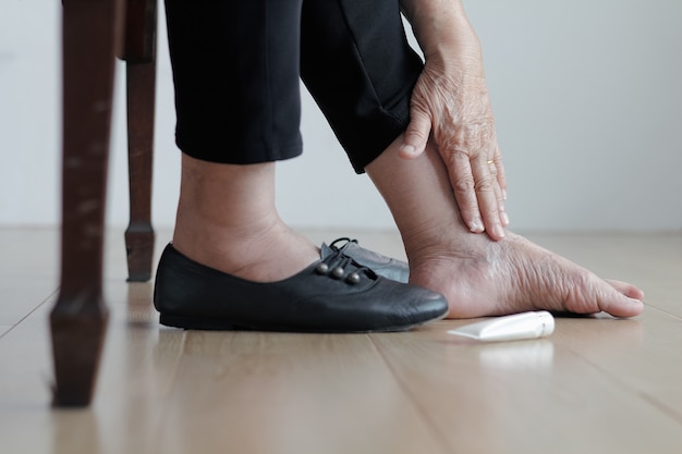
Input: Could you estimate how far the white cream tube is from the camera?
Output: 115.5 cm
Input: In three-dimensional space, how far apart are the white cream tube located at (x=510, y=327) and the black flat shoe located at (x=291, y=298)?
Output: 18.5 cm
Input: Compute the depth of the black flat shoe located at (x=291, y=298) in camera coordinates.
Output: 115.4 cm
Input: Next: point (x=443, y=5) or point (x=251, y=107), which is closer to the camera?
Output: point (x=251, y=107)
